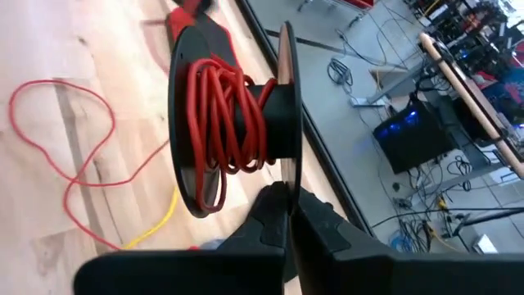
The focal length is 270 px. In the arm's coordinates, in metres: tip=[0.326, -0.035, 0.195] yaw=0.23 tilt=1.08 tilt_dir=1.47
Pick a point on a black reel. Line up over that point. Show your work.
Black reel: at (238, 123)
Going straight down, the gripper lands at: (163, 276)
Error right in the image ≈ -0.029 m (measured parallel to the ground, though from here the point appears right of the landing spot)
Error up in the image ≈ 0.018 m
Image right, in the arm's axes = (cos(yaw), sin(yaw)) = (cos(0.23), sin(0.23)) = (0.974, 0.228)
Image up, in the arm's axes = (-sin(yaw), cos(yaw)) = (-0.228, 0.974)
Move = error right × image right + error up × image up = -0.029 × (0.974, 0.228) + 0.018 × (-0.228, 0.974) = (-0.032, 0.011) m
Goal = tip + move = (0.326, -0.035) + (-0.032, 0.011) = (0.294, -0.024) m
Distance to move = √((-0.032)² + 0.011²) = 0.034 m
Lined up before moving (within 0.02 m)? 0.034 ≥ 0.02, so no
